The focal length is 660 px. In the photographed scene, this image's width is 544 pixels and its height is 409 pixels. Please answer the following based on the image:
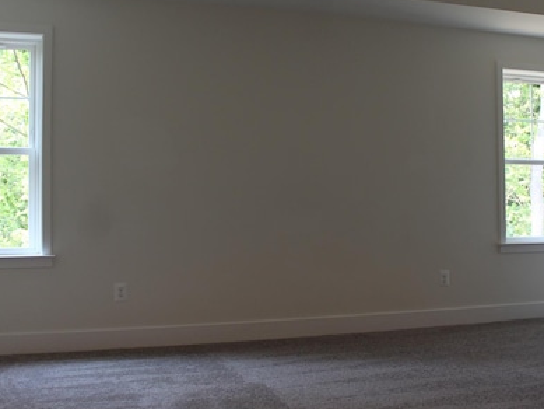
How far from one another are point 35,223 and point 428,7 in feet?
10.3

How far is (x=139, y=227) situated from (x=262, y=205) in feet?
2.89

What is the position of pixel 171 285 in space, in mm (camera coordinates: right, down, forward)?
(-689, 551, 4593)

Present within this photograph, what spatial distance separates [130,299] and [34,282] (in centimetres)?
62

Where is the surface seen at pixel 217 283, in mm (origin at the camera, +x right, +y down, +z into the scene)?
(-381, 555, 4686)

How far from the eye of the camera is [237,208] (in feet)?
15.5

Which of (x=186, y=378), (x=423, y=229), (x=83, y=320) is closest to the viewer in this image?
(x=186, y=378)

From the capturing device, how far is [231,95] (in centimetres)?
473

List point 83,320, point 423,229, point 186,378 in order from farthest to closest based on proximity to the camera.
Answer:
point 423,229 > point 83,320 > point 186,378

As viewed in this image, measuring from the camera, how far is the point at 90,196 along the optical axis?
446 cm

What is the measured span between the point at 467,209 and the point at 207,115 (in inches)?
89.2

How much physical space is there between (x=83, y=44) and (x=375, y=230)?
2.50 metres

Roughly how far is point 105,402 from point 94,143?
6.14 ft

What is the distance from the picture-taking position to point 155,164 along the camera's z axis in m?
4.58

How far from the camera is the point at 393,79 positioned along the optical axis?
17.0ft

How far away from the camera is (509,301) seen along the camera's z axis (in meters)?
5.48

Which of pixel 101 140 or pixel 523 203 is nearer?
pixel 101 140

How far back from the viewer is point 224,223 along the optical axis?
4.71 metres

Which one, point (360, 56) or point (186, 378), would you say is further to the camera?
point (360, 56)

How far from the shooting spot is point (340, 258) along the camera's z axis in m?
4.98

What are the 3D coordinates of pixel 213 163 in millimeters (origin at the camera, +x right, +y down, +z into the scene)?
(-412, -292, 4689)

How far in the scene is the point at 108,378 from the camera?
368 cm

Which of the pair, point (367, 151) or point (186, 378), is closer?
point (186, 378)
